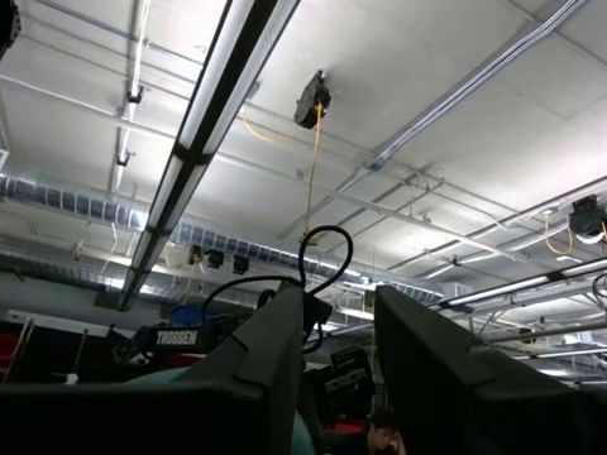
* **the surface at 103,168 depth:** 3.52 meters.
* **the surface at 24,158 range from camera:** 3.50 meters.
* **the surface at 593,168 z distance from camera:** 2.98 meters.
* **the surface at 12,145 range from camera:** 3.37 meters.
* **sensor-to-surface at 373,109 distance:** 2.74 meters.
* **range the surface at 484,76 to the surface at 24,158:** 3.68 meters.
* **distance from camera to the surface at 359,71:** 2.46 meters.
